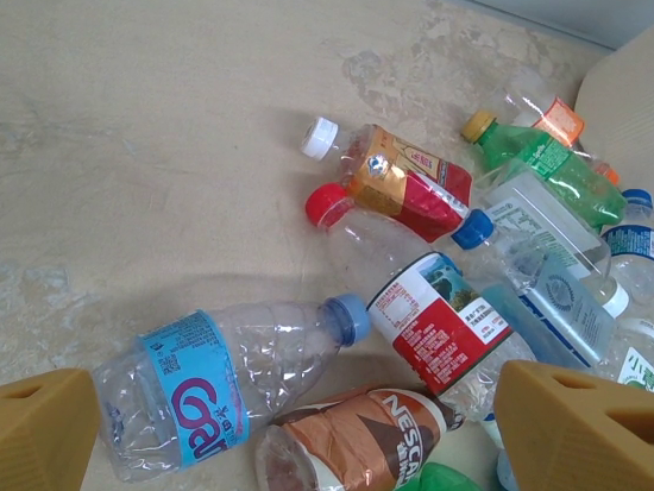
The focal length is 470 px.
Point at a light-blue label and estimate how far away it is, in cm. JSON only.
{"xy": [188, 351], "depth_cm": 23.0}
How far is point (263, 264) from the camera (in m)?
0.321
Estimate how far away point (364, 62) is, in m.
0.451
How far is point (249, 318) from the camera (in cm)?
25.8
